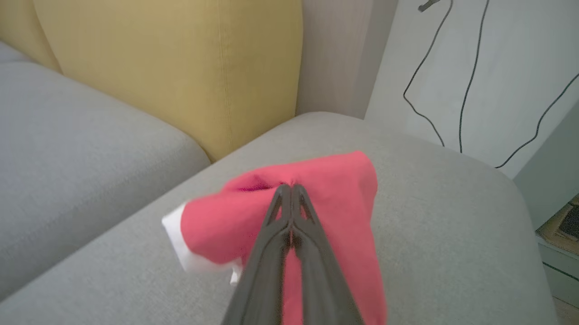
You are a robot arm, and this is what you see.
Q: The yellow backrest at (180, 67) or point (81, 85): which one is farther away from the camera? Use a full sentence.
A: In this photo, of the yellow backrest at (180, 67) and point (81, 85), the more distant one is point (81, 85).
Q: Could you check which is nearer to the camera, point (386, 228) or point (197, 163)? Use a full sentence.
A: Between point (386, 228) and point (197, 163), the one more in the foreground is point (386, 228).
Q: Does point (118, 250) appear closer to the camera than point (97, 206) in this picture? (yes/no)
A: yes
